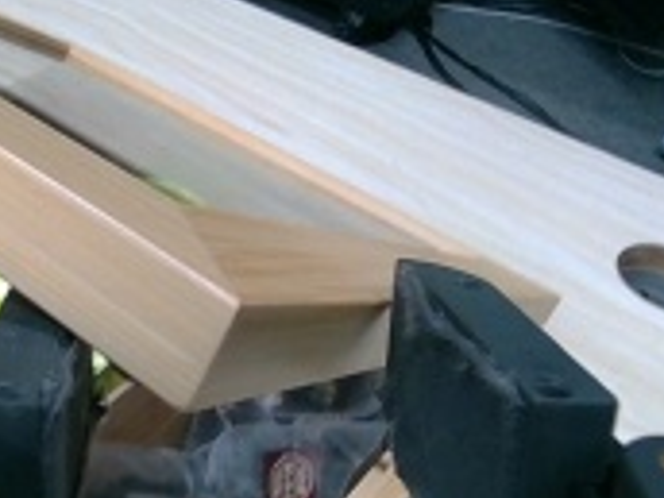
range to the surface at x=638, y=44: 2110 mm.
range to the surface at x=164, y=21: 561 mm.
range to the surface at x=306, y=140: 479 mm.
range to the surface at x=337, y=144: 482 mm.
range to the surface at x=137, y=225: 82 mm.
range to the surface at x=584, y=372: 79 mm.
